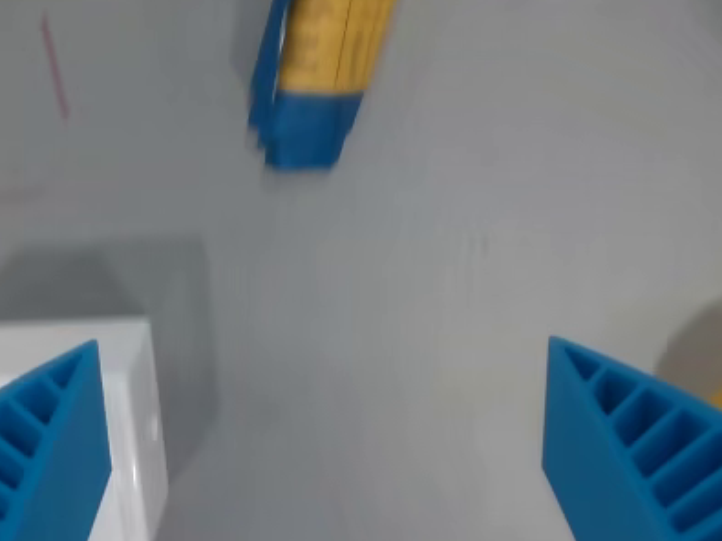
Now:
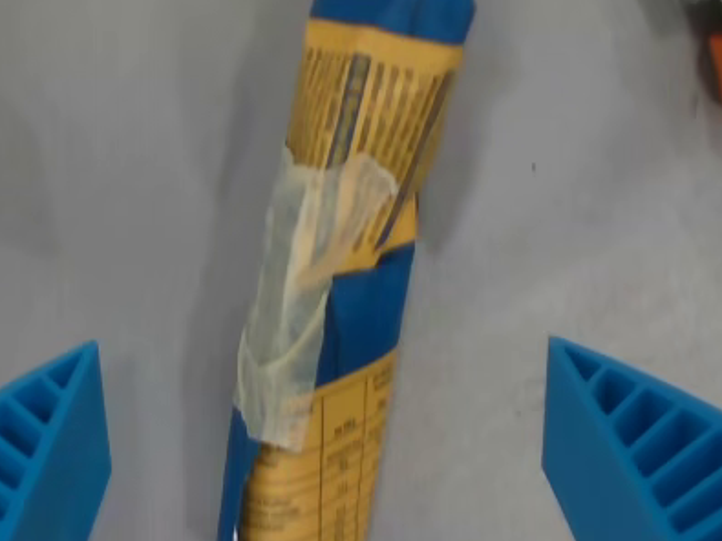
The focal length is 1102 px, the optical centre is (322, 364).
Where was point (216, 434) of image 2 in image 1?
out of view
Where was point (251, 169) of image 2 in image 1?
out of view
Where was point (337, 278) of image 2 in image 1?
out of view
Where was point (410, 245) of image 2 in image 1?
out of view
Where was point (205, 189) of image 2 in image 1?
out of view
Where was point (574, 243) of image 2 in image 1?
out of view
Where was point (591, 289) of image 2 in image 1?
out of view
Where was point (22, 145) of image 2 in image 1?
out of view
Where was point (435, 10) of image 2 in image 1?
out of view
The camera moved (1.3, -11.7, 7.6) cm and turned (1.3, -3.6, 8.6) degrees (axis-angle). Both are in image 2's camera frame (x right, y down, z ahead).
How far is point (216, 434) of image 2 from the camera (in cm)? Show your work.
Match in image 1: out of view, so can't triangulate
Depth ≈ 25.6 cm
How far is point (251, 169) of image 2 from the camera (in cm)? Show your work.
Match in image 1: out of view, so can't triangulate
Depth ≈ 23.3 cm
